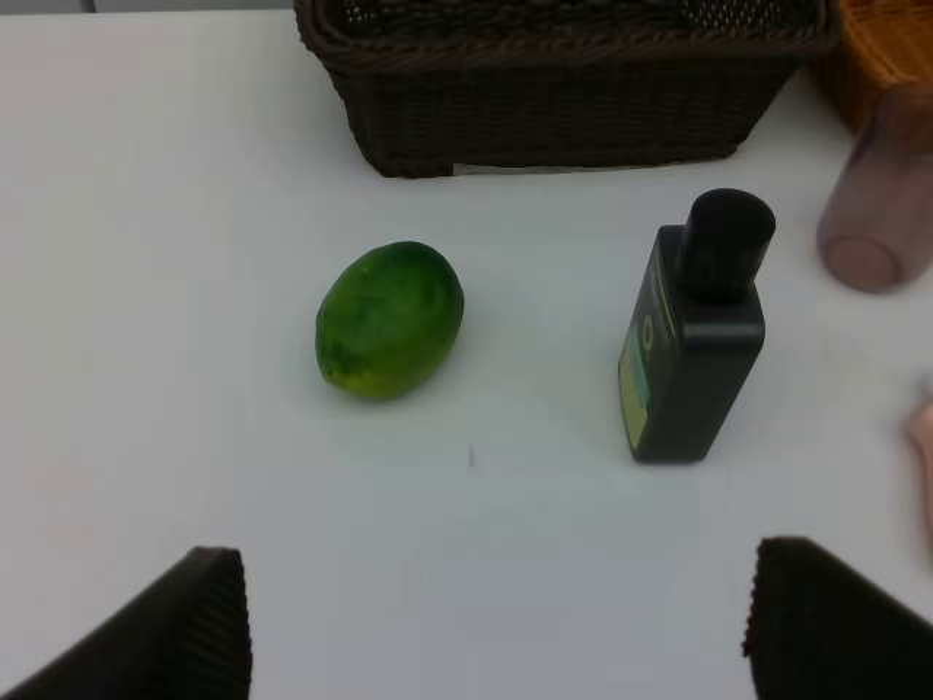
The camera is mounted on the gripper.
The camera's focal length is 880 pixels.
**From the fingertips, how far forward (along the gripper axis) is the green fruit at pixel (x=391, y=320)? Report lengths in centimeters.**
26 cm more.

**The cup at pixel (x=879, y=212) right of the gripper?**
Yes.

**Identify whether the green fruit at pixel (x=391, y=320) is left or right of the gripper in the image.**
Looks like left.

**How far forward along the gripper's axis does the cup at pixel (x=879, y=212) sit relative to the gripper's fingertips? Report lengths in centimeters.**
35 cm along the approach axis.

